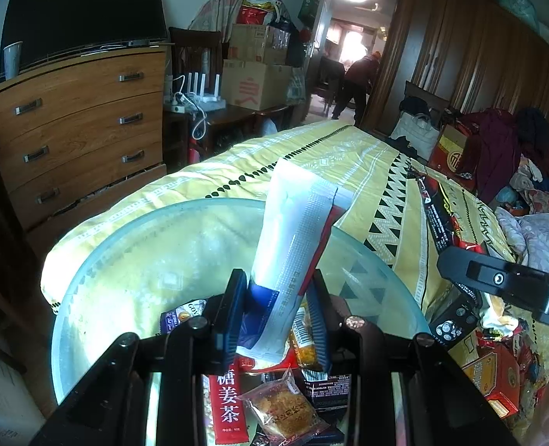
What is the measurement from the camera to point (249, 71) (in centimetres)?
127.1

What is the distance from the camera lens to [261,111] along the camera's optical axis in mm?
1430

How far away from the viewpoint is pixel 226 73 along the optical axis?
1320mm

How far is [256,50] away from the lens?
1.216 metres

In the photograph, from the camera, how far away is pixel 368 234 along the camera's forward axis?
50.1 centimetres

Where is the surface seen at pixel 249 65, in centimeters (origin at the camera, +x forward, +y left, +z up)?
(124.9, 15.4, 98.7)

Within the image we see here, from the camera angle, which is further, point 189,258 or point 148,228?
point 189,258

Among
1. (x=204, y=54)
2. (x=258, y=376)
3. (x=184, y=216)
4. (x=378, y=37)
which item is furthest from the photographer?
(x=378, y=37)

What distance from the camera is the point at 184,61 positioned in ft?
3.662

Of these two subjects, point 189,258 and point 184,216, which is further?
point 189,258

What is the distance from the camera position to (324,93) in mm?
3492

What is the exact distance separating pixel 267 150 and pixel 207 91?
34.85 inches

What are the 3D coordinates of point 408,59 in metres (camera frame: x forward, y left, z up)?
(1.388, -1.113, 1.356)

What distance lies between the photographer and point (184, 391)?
4.6 cm

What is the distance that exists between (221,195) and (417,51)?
6.695ft

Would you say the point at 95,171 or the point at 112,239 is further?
the point at 95,171

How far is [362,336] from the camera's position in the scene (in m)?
0.067

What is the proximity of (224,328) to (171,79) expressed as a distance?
55.83 inches

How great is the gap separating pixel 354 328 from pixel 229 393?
17.8 cm

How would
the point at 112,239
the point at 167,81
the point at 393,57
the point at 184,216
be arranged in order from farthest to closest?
1. the point at 393,57
2. the point at 167,81
3. the point at 184,216
4. the point at 112,239

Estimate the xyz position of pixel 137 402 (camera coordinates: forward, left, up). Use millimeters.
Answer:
(44, 39, -51)

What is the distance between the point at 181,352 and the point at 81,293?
148 millimetres

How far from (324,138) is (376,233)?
53.2cm
